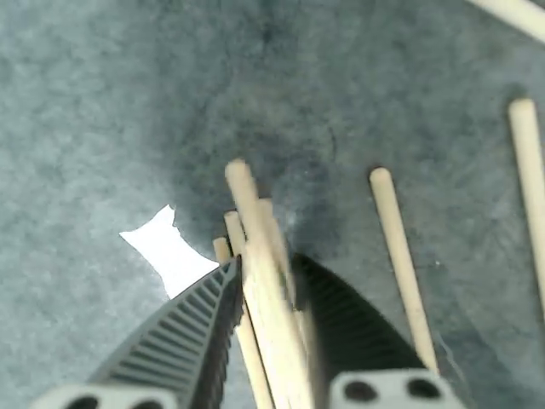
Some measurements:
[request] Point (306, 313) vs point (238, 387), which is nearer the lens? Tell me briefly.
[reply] Comparing point (306, 313) and point (238, 387), the smaller distance from the camera belongs to point (306, 313).
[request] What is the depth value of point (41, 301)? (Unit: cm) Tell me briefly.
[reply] Point (41, 301) lies at roughly 12.5 centimetres from the camera.
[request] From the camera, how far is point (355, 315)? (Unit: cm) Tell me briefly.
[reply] In this image, the depth of point (355, 315) is roughly 9.6 centimetres.
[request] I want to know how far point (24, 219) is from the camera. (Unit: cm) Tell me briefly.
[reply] Seen from the camera, point (24, 219) lies at a depth of 11.1 centimetres.
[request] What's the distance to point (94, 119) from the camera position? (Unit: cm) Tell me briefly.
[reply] In camera coordinates, point (94, 119) has a depth of 9.9 centimetres.
